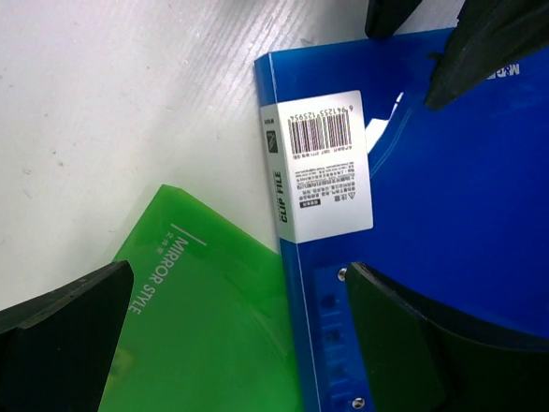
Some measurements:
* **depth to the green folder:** 225 mm
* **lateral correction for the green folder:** 24 mm left
